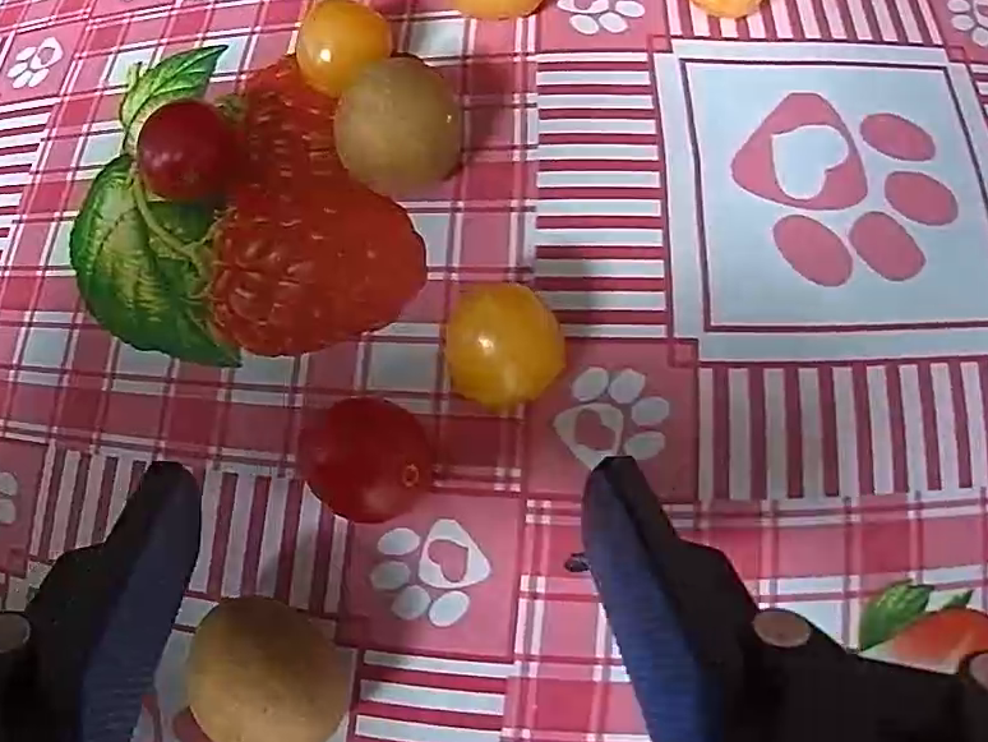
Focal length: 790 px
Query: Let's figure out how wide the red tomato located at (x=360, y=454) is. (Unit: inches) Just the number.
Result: 0.8
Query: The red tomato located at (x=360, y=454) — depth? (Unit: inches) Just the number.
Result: 4.7
